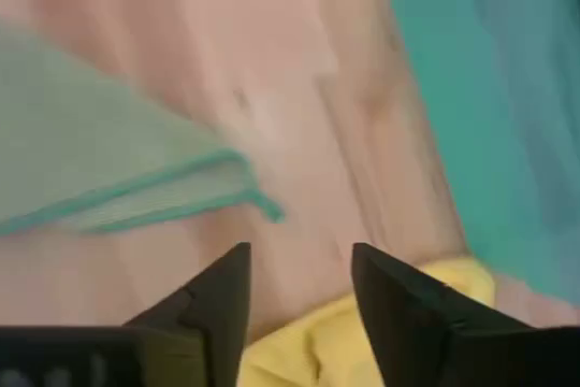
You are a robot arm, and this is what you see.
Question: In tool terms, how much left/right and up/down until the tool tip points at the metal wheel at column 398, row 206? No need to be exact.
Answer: Not in this picture.

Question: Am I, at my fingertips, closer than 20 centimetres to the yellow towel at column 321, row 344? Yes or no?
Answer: Yes.

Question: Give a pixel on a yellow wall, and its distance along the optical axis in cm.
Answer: Not visible.

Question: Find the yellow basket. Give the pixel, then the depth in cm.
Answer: No yellow basket visible.

